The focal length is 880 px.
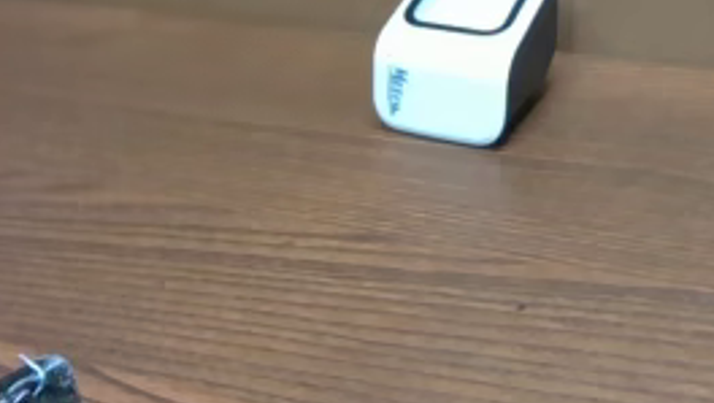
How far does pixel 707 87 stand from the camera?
565mm

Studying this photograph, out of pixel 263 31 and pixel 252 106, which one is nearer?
pixel 252 106

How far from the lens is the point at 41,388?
0.10 metres

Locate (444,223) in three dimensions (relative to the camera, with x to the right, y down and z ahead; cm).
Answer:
(4.7, 1.1, 46.5)

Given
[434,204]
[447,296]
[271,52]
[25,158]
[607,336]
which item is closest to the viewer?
[607,336]

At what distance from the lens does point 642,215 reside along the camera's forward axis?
0.45 m

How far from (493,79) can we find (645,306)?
0.17 meters

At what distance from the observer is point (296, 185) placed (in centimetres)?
51.4

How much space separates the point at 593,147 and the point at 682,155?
0.174 feet

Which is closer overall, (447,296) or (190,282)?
(447,296)

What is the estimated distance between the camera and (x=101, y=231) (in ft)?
1.62

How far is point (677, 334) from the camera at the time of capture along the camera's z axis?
37.1cm

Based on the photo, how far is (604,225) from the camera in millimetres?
445

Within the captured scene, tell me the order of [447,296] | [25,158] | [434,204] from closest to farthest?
[447,296] → [434,204] → [25,158]

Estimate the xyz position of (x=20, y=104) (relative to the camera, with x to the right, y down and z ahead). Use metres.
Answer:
(-0.228, -0.069, 0.645)

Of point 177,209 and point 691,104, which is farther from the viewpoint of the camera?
point 691,104

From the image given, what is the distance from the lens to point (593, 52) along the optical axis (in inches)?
24.86

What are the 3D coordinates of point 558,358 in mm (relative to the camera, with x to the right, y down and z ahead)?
(85, 65, 369)

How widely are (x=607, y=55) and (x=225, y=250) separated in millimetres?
323

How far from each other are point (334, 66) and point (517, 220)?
0.25 metres

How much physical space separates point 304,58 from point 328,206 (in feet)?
0.70

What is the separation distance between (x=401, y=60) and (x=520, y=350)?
21.6cm

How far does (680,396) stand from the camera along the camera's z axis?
0.34 meters
